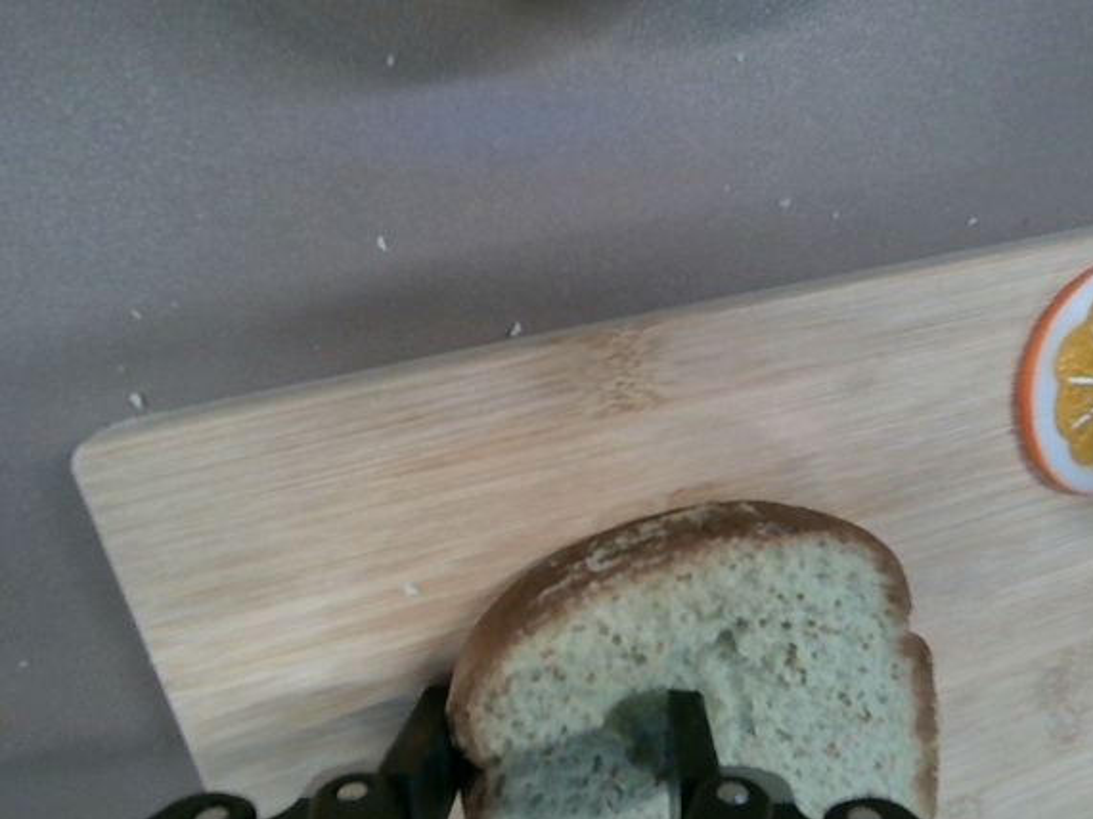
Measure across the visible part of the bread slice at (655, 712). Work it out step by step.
Actual size: about 9.4 cm
Endpoints: (481, 770), (909, 628)
Apparent size = sqrt((909 - 481)^2 + (770 - 628)^2) = 451 px
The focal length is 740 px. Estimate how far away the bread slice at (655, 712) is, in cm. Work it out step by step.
Depth = focal length * actual size / apparent size = 740 * 9.4 / 451 = 15.4 cm
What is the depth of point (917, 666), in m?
0.16
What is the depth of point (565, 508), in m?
0.15
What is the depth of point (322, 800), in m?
0.11
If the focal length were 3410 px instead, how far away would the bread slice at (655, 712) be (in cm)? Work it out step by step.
Depth = focal length * actual size / apparent size = 3410 * 9.4 / 451 = 71.1 cm
